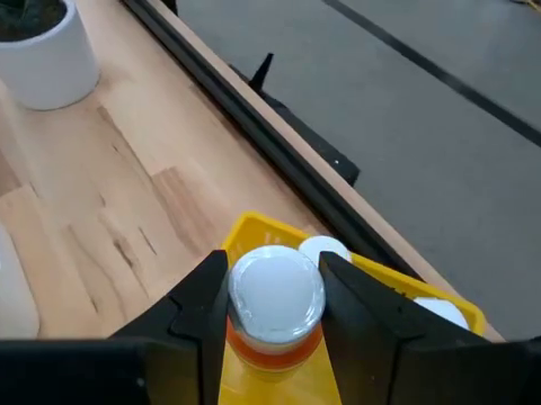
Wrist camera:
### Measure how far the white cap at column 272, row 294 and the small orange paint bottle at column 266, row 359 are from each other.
Around 0.020m.

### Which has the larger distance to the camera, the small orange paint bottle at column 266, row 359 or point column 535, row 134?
Point column 535, row 134.

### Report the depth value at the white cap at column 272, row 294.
Around 0.093m.

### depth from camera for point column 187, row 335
Around 0.059m.

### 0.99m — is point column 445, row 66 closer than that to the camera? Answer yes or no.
No.

